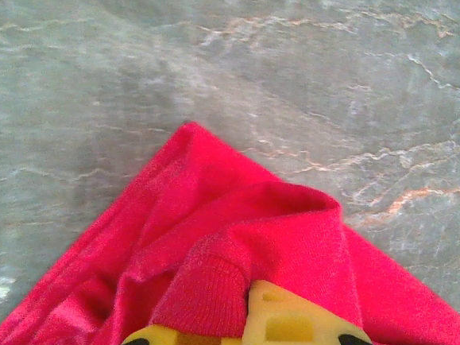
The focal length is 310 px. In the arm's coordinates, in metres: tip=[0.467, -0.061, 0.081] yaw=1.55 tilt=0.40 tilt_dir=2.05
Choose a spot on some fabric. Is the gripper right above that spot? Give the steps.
Fabric: at (206, 223)
Going straight down, the gripper lands at: (205, 235)
Offset right in the picture ≈ 0.001 m
Offset up in the picture ≈ 0.005 m
Picture right, in the arm's axes = (cos(yaw), sin(yaw)) = (cos(1.55), sin(1.55)) = (0.021, 1.000)
Picture up, in the arm's axes = (-sin(yaw), cos(yaw)) = (-1.000, 0.021)
Move = offset right × picture right + offset up × picture up = 0.001 × (0.021, 1.000) + 0.005 × (-1.000, 0.021) = (-0.005, 0.001) m
Target = tip + move = (0.467, -0.061) + (-0.005, 0.001) = (0.462, -0.060) m
Length of the move = √((-0.005)² + 0.001²) = 0.005 m
Lined up (within 0.02 m)? 0.005 < 0.02, so yes
